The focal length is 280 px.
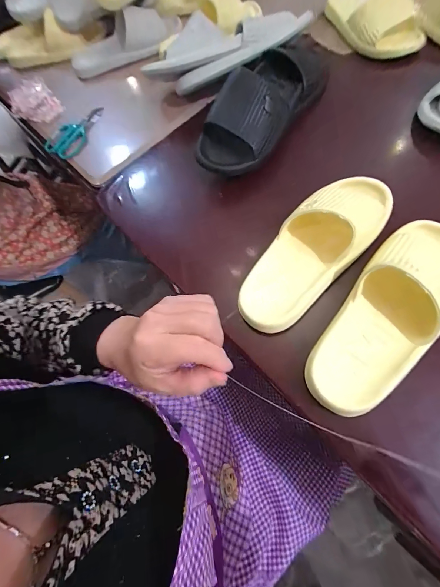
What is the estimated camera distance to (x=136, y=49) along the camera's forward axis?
24.47 inches

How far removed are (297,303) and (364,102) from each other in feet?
1.587

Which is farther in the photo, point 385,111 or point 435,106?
point 385,111

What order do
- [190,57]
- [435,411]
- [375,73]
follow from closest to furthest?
[435,411] → [190,57] → [375,73]

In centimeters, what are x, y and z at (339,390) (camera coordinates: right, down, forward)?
(13.1, 10.6, 30.3)

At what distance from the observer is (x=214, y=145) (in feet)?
1.401

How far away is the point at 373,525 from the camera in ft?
2.845

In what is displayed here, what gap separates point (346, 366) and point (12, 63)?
104.2 cm

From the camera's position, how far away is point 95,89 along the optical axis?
0.680m

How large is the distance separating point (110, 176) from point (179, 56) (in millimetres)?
246

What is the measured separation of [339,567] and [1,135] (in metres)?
1.963

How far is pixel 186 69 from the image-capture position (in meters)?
0.504

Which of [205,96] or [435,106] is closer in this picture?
[435,106]

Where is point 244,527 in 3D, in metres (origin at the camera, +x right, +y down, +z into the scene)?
(0.036, 0.344, 0.406)

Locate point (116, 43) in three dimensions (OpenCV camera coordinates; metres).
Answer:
(-0.231, -0.561, 0.618)

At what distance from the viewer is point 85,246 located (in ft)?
3.072

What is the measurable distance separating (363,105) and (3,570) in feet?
2.521

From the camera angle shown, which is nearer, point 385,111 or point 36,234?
point 385,111

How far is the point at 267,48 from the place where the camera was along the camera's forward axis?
1.619 ft

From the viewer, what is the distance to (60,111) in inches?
24.89

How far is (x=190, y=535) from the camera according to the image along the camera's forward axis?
0.219 metres

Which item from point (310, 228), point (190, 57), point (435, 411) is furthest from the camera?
point (190, 57)

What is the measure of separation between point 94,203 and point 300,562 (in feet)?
4.508
